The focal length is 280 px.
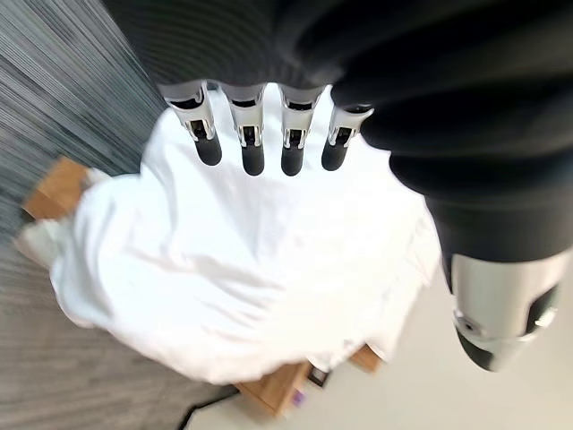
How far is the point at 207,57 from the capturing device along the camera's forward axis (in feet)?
0.228

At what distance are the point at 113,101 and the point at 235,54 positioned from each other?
79.3cm

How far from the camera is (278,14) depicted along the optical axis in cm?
5.6

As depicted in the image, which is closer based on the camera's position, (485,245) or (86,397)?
(485,245)

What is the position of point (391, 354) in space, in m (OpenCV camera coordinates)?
(0.644, 0.805, 1.826)

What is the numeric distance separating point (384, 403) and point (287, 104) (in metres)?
2.051

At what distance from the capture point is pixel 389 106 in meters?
0.071

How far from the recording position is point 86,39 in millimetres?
592

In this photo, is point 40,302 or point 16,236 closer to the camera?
point 16,236

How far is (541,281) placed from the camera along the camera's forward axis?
0.091 meters

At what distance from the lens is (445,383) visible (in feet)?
5.525

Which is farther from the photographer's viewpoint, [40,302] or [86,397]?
[86,397]

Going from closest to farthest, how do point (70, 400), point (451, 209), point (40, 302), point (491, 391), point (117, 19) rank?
point (117, 19), point (451, 209), point (40, 302), point (70, 400), point (491, 391)

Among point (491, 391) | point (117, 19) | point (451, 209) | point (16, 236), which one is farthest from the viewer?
point (491, 391)

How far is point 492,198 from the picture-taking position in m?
0.071

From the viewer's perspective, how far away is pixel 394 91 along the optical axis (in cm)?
6.3

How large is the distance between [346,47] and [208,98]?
3.08 inches

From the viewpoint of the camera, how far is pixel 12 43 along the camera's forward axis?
0.496 meters

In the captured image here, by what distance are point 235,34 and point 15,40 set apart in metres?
0.730

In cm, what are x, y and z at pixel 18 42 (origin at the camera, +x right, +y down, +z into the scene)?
(-50.8, -34.9, 50.4)

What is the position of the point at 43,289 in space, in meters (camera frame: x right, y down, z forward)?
(-0.614, 0.146, 0.688)

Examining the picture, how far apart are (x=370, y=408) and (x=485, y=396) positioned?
66.2cm

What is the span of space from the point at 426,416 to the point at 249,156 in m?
2.043
